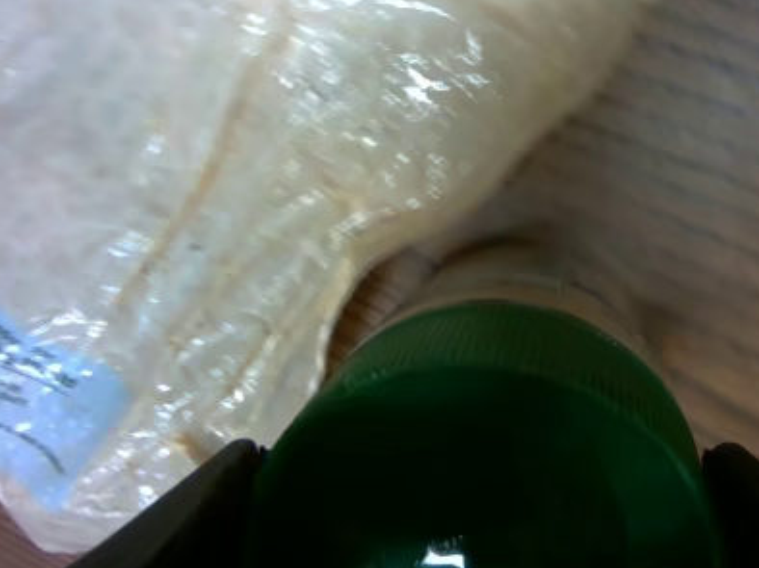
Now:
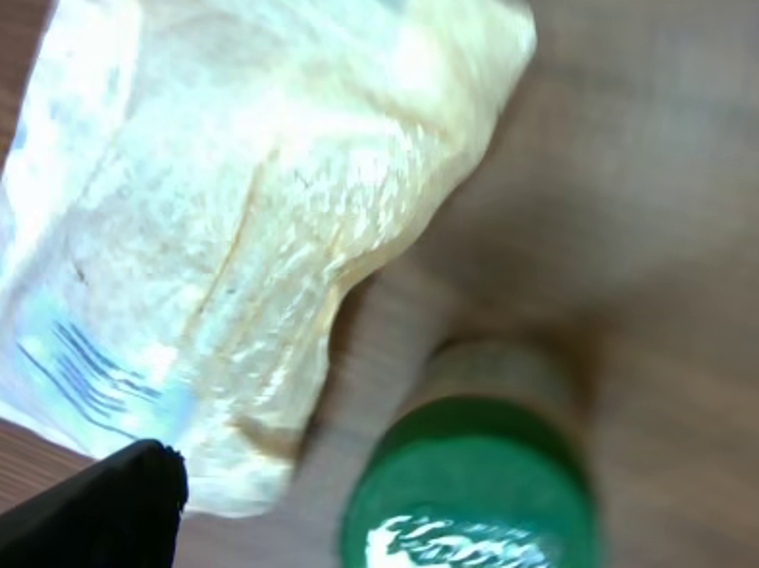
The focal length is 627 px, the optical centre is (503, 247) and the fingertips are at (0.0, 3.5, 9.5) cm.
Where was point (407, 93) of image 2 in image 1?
out of view
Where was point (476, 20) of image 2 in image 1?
out of view
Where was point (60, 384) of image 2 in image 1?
out of view
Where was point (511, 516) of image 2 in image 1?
out of view
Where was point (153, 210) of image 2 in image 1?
[90, 114]
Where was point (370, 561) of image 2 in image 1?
out of view
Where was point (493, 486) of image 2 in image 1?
out of view
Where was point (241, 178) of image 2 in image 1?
[224, 76]
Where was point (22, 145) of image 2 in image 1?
out of view
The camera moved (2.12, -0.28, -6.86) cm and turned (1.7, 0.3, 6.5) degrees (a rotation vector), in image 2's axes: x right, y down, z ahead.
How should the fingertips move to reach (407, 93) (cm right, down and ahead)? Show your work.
In image 1: out of view, so can't triangulate
Estimated depth ~ 19.5 cm
Right of the camera = (x - centre x) * depth / focal length = (407 - 503) * 19.5 / 627 = -3.0 cm
Down from the camera = (y - centre y) * depth / focal length = (93 - 247) * 19.5 / 627 = -4.8 cm
From the fingertips = (right, down, depth) - fingertips = (-3.0, -4.8, 19.5) - (0.0, 3.5, 9.5) = (-3.0, -8.3, 10.0) cm
Between the fingers? no
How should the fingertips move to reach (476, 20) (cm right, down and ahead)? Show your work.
In image 1: out of view, so can't triangulate
Estimated depth ~ 18.1 cm
Right of the camera = (x - centre x) * depth / focal length = (476 - 503) * 18.1 / 627 = -0.8 cm
Down from the camera = (y - centre y) * depth / focal length = (20 - 247) * 18.1 / 627 = -6.6 cm
From the fingertips = (right, down, depth) - fingertips = (-0.8, -6.6, 18.1) - (0.0, 3.5, 9.5) = (-0.8, -10.1, 8.6) cm
Between the fingers? no
